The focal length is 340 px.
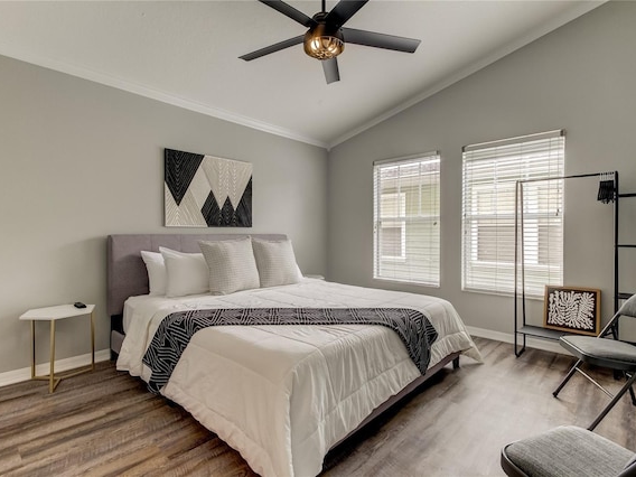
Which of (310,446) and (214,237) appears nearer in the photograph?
(310,446)

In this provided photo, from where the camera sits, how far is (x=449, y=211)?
4.02 meters

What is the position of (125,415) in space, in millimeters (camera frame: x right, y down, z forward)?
(-1225, 1134, 2198)

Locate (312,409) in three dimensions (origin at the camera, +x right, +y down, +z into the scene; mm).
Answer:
(-22, 783, 1557)

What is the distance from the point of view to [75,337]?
9.77ft

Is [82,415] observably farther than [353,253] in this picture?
No

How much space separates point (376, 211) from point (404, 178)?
0.60m

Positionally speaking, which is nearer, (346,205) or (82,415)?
(82,415)

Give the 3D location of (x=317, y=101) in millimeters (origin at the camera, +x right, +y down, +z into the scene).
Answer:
(-3, -1632, 4036)

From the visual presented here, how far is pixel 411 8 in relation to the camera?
2.83 m

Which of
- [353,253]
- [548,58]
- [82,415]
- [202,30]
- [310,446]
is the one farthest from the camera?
[353,253]

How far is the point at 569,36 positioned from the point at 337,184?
10.3 feet

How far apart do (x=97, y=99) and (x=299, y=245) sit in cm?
287

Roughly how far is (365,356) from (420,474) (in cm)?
60

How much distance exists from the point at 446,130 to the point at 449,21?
4.07 ft

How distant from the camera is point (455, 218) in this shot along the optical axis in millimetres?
3974

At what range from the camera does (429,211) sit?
13.9 feet

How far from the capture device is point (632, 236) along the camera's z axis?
2.91 m

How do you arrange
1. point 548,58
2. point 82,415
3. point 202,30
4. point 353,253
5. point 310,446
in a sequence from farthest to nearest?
point 353,253
point 548,58
point 202,30
point 82,415
point 310,446

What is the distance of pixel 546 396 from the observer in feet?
7.88

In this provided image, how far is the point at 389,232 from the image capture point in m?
4.67

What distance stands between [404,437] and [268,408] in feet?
2.99

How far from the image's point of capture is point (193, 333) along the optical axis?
2.13 metres
